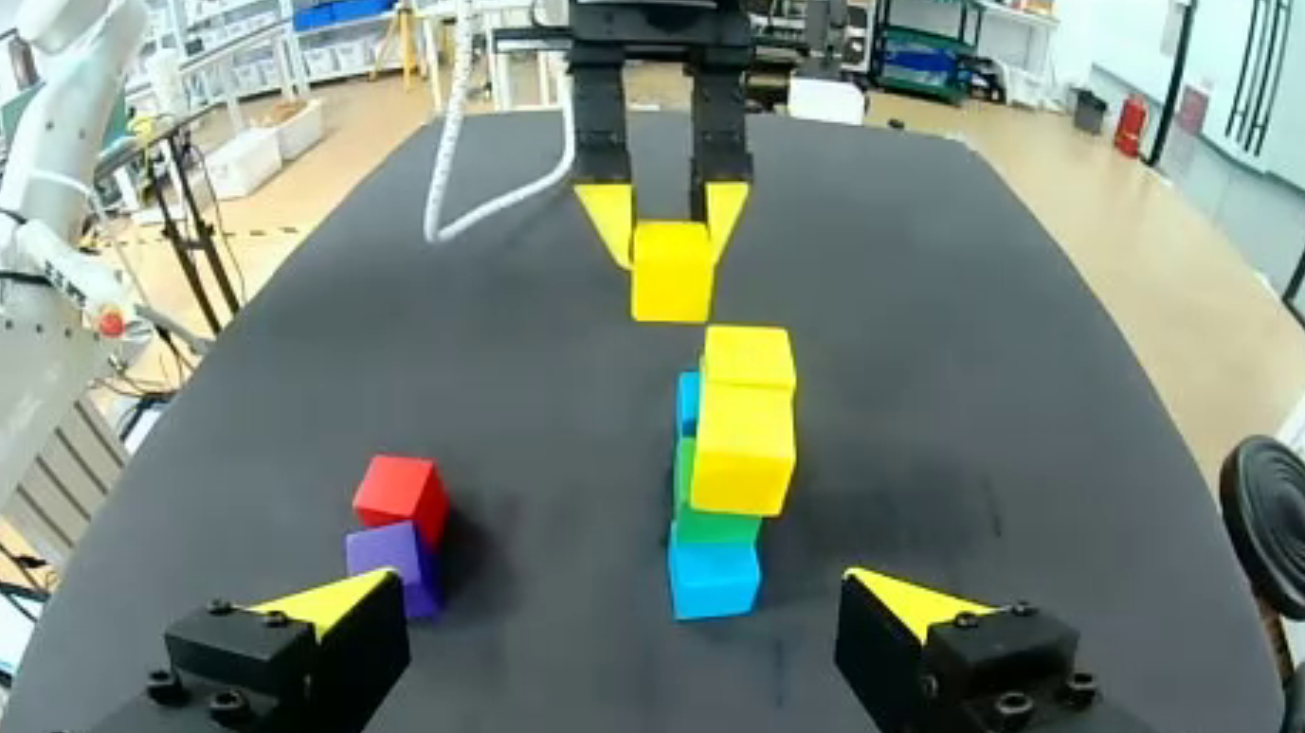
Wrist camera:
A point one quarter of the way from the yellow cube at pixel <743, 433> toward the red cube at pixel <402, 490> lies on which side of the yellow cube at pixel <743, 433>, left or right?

Left

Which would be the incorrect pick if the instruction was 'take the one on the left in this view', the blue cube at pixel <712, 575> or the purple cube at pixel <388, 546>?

The blue cube

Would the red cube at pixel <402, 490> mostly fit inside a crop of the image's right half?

No

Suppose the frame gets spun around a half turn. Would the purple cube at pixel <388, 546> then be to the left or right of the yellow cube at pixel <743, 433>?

Right

